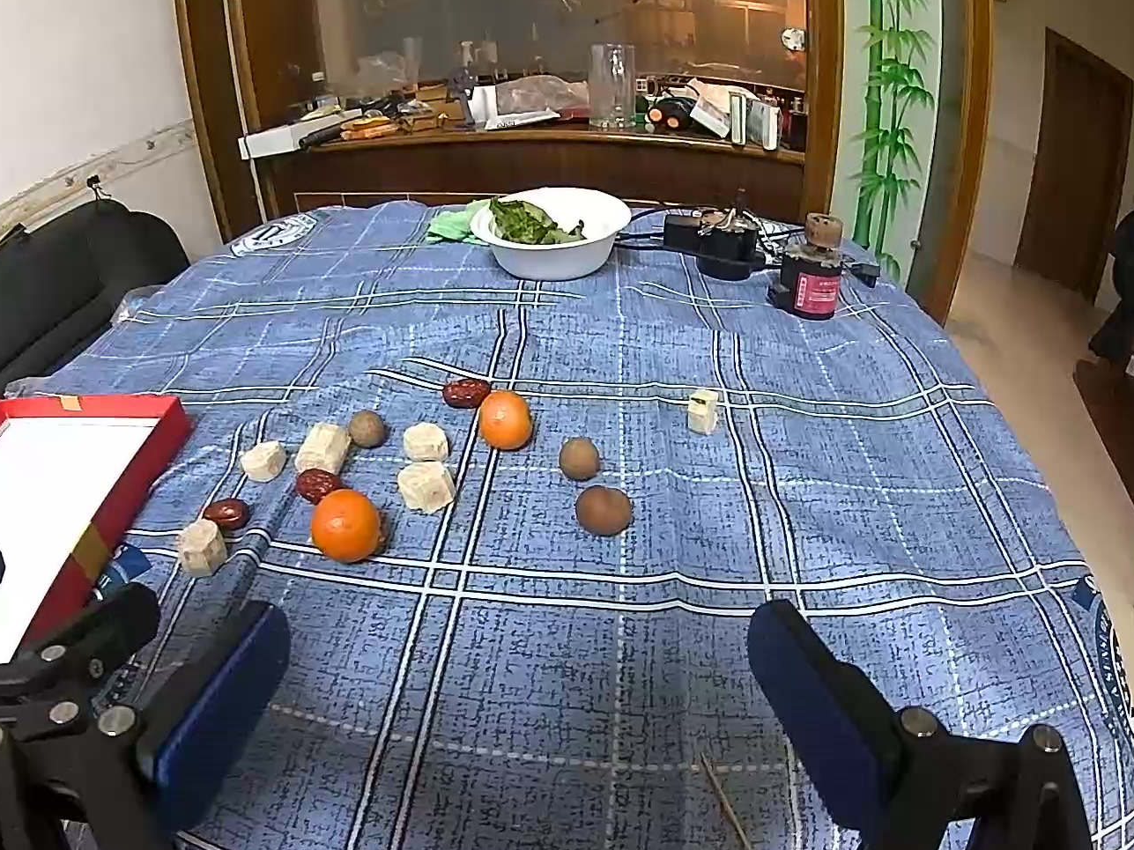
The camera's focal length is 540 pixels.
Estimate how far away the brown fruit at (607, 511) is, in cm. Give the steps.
True span ~ 2.5 cm
Edge pixels: (575, 511), (632, 511)
Apparent span = 632 - 575 = 57 px
Distance from the camera = focal length * true span / apparent span = 540 * 2.5 / 57 = 23.7 cm
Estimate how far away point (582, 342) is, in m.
0.36
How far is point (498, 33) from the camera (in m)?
0.81
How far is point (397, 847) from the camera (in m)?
0.14
